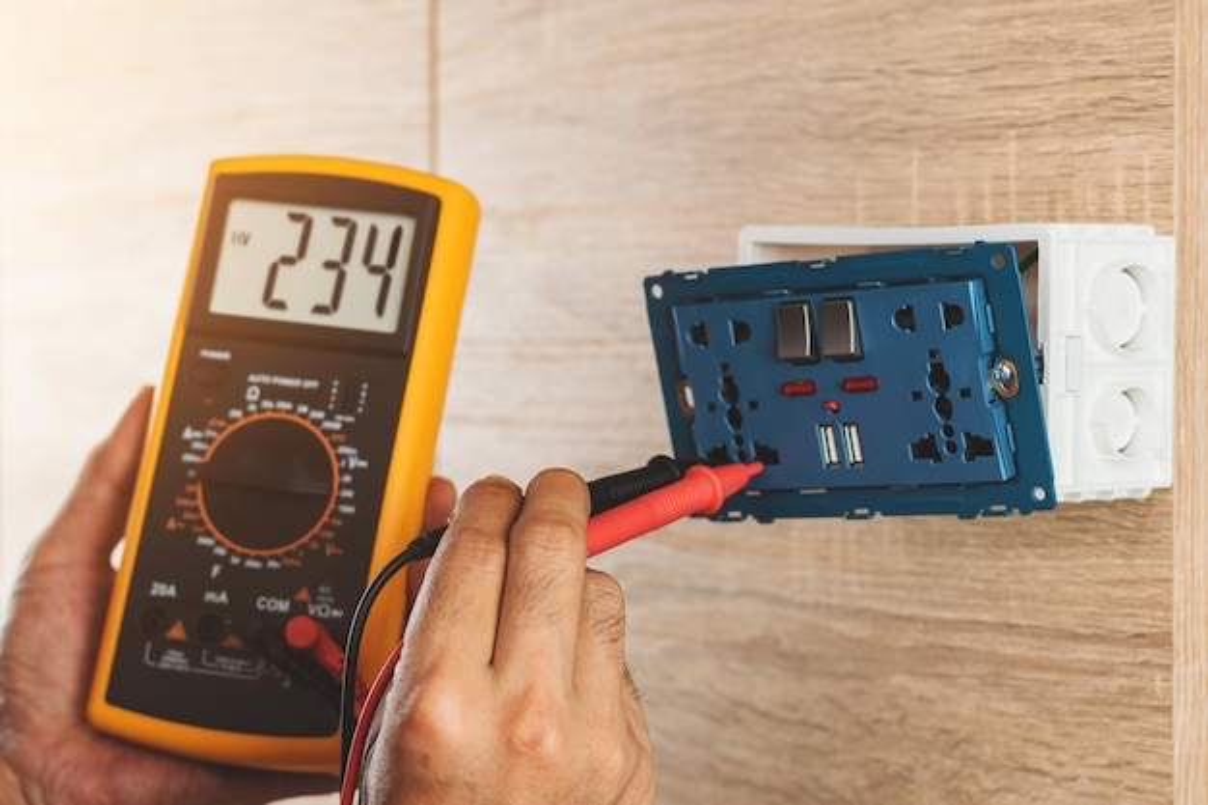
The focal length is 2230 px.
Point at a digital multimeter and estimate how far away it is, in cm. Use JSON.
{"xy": [286, 452], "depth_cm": 73.0}
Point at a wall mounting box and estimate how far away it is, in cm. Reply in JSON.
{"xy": [1068, 329], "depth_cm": 61.3}
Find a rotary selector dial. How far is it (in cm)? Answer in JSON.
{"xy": [267, 483], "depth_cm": 72.6}
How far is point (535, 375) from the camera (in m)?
0.82
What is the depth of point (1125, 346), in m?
0.63
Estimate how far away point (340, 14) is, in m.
0.89
